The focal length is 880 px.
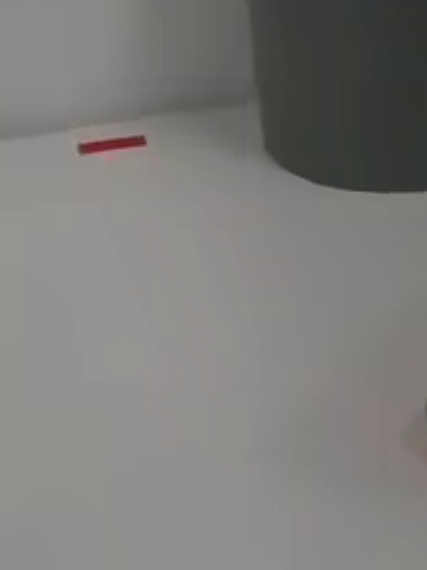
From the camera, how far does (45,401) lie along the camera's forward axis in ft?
1.22

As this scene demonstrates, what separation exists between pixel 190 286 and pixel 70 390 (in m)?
0.10

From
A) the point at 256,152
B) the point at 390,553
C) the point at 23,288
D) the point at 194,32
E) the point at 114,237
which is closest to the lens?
the point at 390,553

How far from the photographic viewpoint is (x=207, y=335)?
406 millimetres

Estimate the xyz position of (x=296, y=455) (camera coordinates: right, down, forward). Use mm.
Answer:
(32, 66, 332)

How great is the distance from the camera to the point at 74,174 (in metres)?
0.57

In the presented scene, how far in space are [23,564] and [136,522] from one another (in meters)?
0.04

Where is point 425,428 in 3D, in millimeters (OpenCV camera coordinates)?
(83, 57, 339)

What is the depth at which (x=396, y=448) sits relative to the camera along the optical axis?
1.088 feet

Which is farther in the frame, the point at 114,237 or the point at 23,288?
the point at 114,237

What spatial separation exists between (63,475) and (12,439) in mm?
33

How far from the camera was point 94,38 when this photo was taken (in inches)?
24.29

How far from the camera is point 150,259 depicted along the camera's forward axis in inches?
18.45

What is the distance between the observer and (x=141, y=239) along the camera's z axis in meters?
0.49

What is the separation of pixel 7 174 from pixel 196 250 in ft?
0.56

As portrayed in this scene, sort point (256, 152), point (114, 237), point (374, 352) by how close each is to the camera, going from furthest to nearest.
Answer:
point (256, 152)
point (114, 237)
point (374, 352)

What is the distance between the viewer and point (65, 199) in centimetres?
53.7

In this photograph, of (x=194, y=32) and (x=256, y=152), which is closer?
(x=256, y=152)

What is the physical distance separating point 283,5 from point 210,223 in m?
0.12

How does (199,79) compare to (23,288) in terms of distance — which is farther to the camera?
(199,79)

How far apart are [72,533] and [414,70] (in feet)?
1.01

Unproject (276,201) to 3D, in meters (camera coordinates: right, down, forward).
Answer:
(0.037, -0.047, 0.517)

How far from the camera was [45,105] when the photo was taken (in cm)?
63.1
